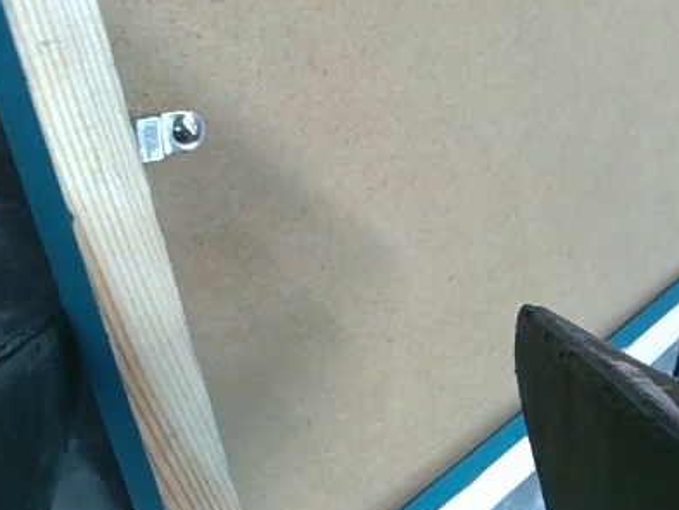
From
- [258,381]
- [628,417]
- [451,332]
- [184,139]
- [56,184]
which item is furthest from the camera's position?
[451,332]

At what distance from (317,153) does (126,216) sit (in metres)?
0.057

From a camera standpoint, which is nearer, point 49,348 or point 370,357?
point 49,348

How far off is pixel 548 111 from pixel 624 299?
8.7 cm

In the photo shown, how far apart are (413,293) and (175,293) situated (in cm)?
8.2

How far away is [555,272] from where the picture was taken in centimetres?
24.9

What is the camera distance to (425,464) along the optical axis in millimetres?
217

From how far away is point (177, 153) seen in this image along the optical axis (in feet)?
0.497

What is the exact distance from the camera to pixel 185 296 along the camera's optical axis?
0.519 ft

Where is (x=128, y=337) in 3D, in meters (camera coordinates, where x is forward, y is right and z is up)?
(0.135, -0.039, -0.015)

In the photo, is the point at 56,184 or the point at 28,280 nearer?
the point at 56,184

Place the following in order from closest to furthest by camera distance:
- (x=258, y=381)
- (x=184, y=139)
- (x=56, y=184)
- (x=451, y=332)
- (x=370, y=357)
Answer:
(x=56, y=184), (x=184, y=139), (x=258, y=381), (x=370, y=357), (x=451, y=332)

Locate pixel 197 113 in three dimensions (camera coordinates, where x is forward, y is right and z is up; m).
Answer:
(0.153, -0.029, 0.029)

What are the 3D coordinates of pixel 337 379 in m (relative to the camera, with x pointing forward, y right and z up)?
(0.190, -0.001, -0.031)

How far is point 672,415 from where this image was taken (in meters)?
0.091

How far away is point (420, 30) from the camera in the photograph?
191 millimetres

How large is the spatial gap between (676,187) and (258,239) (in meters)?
0.202

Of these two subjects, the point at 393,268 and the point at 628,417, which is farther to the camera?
the point at 393,268

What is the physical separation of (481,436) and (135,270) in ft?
0.452

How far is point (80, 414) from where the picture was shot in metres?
0.161

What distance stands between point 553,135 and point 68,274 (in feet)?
0.531

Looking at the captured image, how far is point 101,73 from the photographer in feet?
0.405

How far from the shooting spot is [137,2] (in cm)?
13.9
